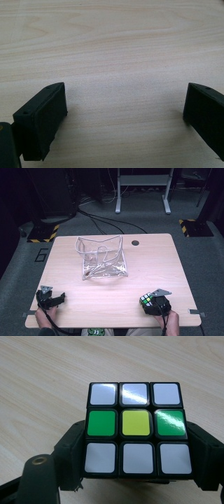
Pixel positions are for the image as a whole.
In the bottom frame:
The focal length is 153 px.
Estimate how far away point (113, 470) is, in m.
0.07
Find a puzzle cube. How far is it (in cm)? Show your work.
Position in the image: (138, 430)
Endpoints: (85, 431), (186, 431)
Apparent size = 186 − 85 = 101 px
Real size ≈ 5.0 cm
Distance from the camera = focal length × real size / apparent size = 153 × 5.0 / 101 = 7.6 cm
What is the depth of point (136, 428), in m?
0.07
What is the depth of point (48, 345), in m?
0.19
